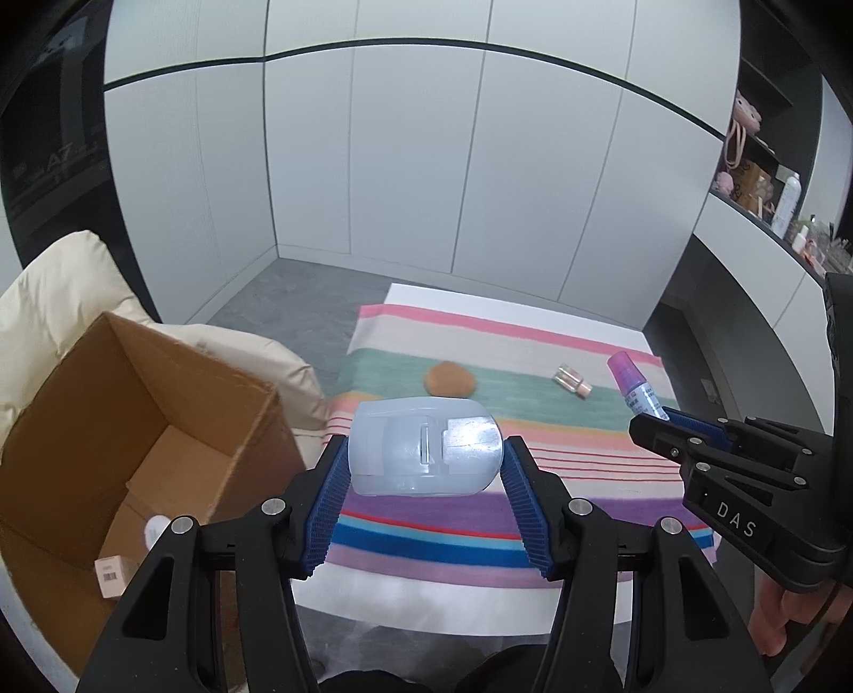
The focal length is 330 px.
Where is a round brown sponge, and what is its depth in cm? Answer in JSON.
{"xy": [445, 378], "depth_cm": 43.9}
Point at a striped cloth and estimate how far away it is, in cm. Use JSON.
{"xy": [466, 540], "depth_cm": 30.4}
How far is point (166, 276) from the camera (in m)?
0.861
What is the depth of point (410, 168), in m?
1.073
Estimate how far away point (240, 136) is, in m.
0.929
